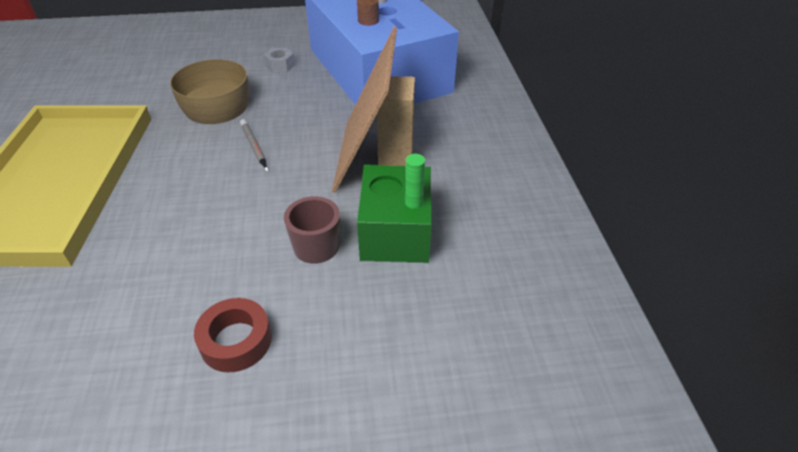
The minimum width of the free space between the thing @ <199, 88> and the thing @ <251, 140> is 13 mm.
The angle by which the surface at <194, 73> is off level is 86 degrees.
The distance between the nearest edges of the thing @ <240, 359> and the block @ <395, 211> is 93 mm.
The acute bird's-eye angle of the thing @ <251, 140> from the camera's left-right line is 64 degrees.
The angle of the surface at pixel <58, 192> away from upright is 90 degrees.
